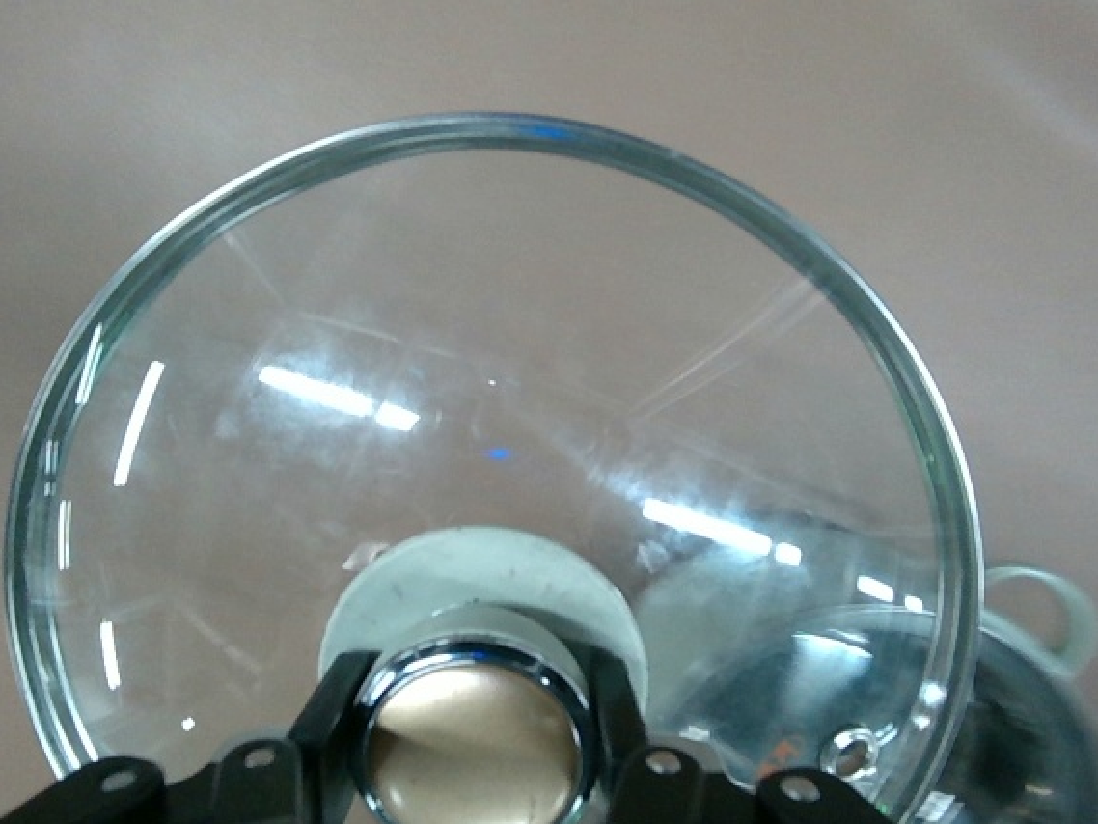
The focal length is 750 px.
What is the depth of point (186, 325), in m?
0.208
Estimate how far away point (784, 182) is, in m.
0.435
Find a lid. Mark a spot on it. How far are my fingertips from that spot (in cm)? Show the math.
Where the fingertips would meet: pixel (480, 721), depth ≈ 16.4 cm
Lid: pixel (541, 329), depth ≈ 41.2 cm
Forward = object depth − fingertip depth = 41.2 − 16.4 = 24.8 cm
Right of the fingertips ≈ 1.8 cm
Down from the fingertips ≈ -12.3 cm
Total distance = √(forward² + right² + down²) = √(24.8² + 1.8² + (-12.3)²) = 27.7 cm
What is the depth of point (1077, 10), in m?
0.414
